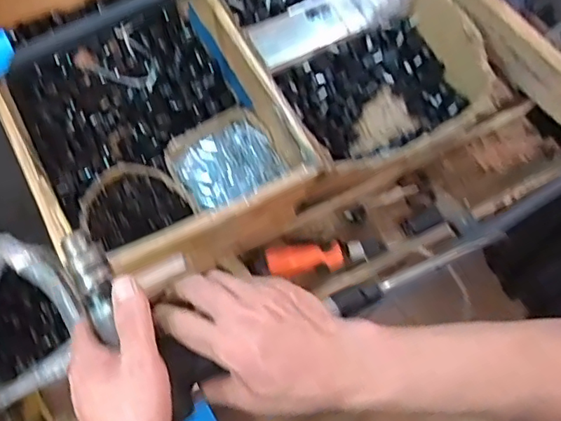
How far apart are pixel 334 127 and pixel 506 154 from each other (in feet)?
1.155

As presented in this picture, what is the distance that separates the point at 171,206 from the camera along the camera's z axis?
0.741 meters

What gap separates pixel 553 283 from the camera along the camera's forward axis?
1.526 metres

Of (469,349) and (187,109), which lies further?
(187,109)

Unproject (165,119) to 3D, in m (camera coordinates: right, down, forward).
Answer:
(-0.186, -0.147, 0.835)

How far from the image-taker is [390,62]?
0.938 m

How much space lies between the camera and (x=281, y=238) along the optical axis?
2.869 feet

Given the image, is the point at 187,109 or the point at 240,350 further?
the point at 187,109

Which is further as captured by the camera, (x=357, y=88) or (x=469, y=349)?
(x=357, y=88)

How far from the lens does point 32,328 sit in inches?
27.06

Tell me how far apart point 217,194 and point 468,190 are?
1.567 feet

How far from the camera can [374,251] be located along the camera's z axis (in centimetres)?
89.8

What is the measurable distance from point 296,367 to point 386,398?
71 mm

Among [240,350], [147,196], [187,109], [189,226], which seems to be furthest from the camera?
[187,109]

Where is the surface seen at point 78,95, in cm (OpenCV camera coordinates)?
(-33.9, -19.3, 84.5)

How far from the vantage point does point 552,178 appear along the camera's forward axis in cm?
99.1

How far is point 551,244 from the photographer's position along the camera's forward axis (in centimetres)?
144.9

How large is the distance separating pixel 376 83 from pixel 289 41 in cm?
17.3

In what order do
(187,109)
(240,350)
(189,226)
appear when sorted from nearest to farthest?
1. (240,350)
2. (189,226)
3. (187,109)

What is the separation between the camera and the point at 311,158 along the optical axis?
701 millimetres

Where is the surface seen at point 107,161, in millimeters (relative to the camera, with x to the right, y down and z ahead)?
(-277, -79, 817)

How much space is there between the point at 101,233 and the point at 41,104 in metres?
0.263

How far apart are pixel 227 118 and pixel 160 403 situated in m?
0.526
